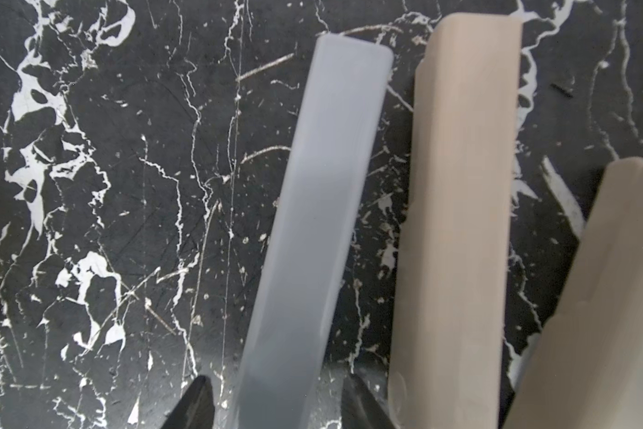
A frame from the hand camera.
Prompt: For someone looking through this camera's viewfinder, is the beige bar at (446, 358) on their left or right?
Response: right

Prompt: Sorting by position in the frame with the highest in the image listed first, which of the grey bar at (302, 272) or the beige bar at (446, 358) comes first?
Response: the grey bar

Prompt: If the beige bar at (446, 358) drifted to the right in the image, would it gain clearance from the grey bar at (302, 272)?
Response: yes

